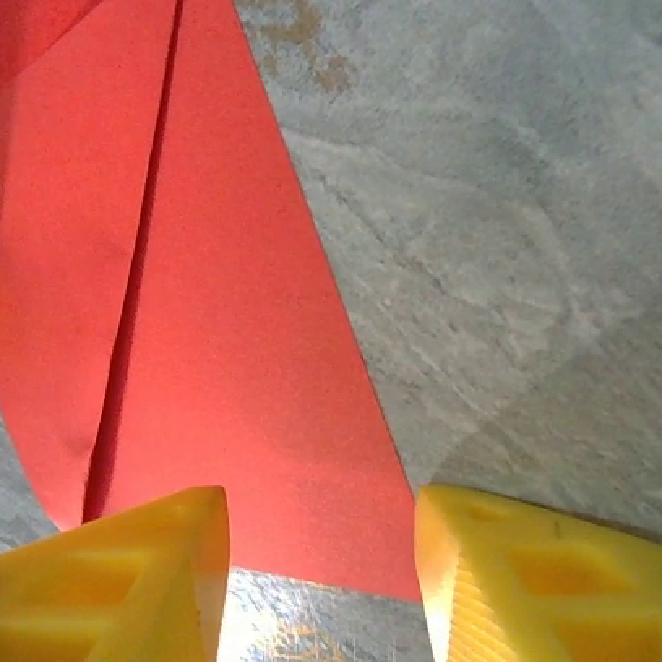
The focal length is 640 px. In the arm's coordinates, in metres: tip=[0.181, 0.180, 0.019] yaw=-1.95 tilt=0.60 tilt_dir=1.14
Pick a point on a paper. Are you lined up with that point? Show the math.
Paper: at (236, 369)
Going straight down, the gripper lands at: (351, 484)
Offset right in the image: about -0.020 m
Offset up in the image: about 0.016 m
Image right, in the arm's axes = (cos(yaw), sin(yaw)) = (cos(-1.95), sin(-1.95)) = (-0.370, -0.929)
Image up, in the arm's axes = (-sin(yaw), cos(yaw)) = (0.929, -0.370)
Move = offset right * image right + offset up * image up = -0.020 * (-0.370, -0.929) + 0.016 * (0.929, -0.370) = (0.022, 0.013) m
New position = tip + move = (0.181, 0.180) + (0.022, 0.013) = (0.203, 0.193) m
Length of the move = sqrt(0.022^2 + 0.013^2) = 0.026 m
Lined up (within 0.02 m)? 0.026 >= 0.02, so no
